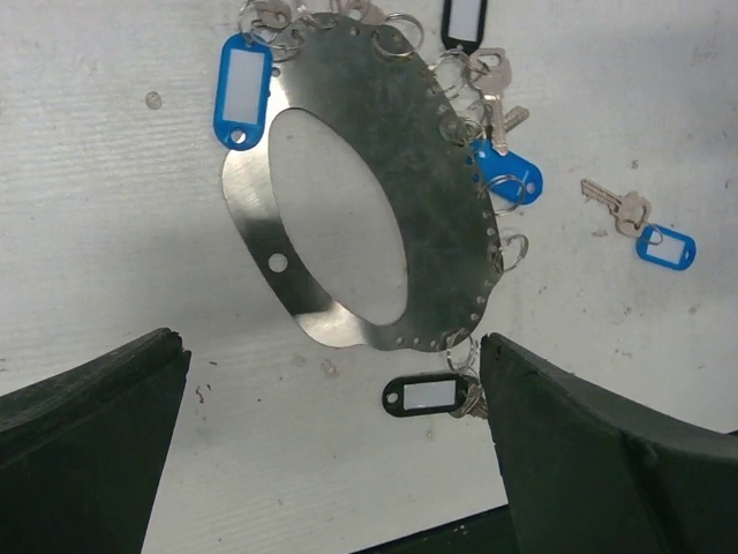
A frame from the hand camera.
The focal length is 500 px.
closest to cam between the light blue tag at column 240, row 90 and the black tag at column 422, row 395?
The light blue tag.
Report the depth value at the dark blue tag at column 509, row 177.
Roughly 26.2 centimetres.
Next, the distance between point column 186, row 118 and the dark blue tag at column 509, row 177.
Roughly 16.0 centimetres.
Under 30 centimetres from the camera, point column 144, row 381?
Yes.
